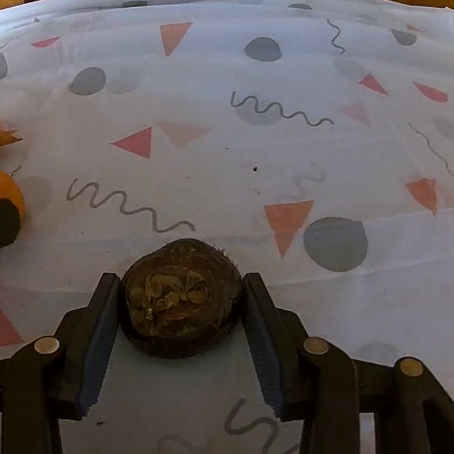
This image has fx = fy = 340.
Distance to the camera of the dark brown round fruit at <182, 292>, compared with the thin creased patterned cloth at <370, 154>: closer.
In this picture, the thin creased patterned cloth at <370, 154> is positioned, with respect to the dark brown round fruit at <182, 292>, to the right.
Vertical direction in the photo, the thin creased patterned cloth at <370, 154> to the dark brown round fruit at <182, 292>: down.
